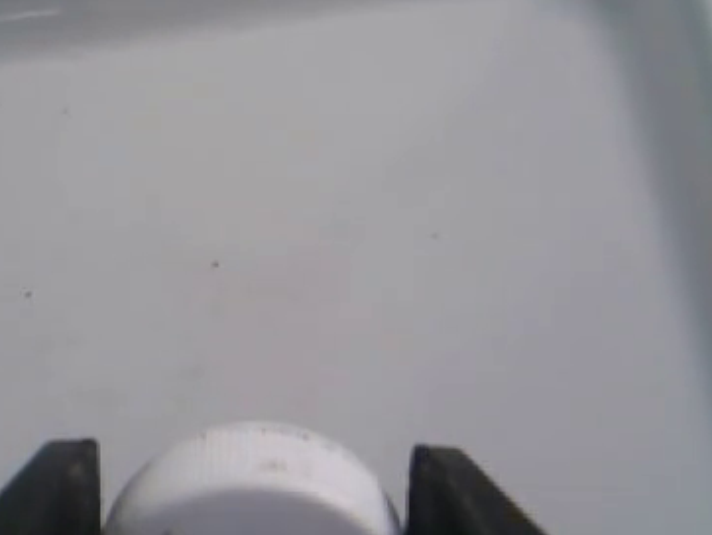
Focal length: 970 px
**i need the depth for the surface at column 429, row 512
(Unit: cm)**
roughly 10.7 cm

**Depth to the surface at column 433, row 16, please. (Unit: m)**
roughly 0.202 m

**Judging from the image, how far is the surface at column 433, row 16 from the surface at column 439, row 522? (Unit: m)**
roughly 0.127 m

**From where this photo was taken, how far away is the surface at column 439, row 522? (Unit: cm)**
roughly 10.3 cm

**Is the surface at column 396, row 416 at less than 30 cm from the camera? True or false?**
true

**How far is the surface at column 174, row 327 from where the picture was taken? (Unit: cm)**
roughly 18.3 cm

